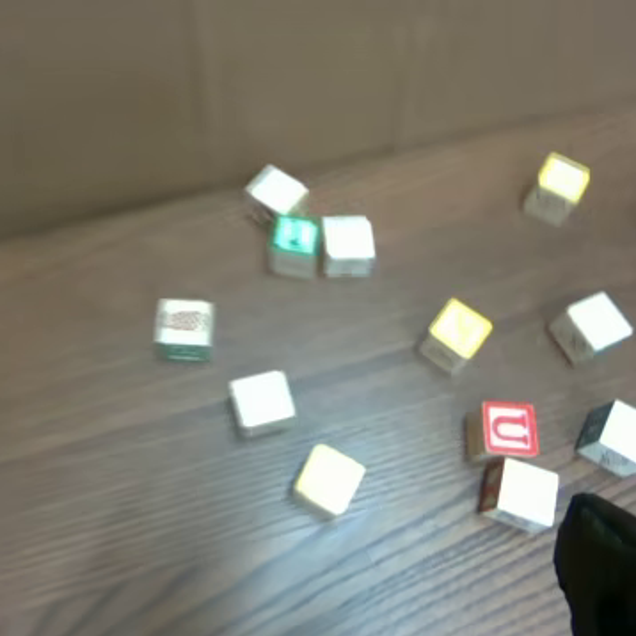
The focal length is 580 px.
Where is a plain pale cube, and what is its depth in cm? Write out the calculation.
Location: (329, 478)
Endpoints: (315, 508), (342, 453)
Apparent size = sqrt((342 - 315)^2 + (508 - 453)^2) = 61 px
True size: about 3.4 cm
Depth = focal length * true size / apparent size = 580 * 3.4 / 61 = 32.3 cm
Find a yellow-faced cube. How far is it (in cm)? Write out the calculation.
Location: (459, 327)
Endpoints: (435, 364), (473, 310)
Apparent size = sqrt((473 - 435)^2 + (364 - 310)^2) = 66 px
True size: about 4.1 cm
Depth = focal length * true size / apparent size = 580 * 4.1 / 66 = 36.0 cm
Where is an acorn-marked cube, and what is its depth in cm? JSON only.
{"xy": [620, 434], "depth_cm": 33.0}
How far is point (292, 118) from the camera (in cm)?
40.0
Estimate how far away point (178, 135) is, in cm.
39.0
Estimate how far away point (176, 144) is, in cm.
39.6
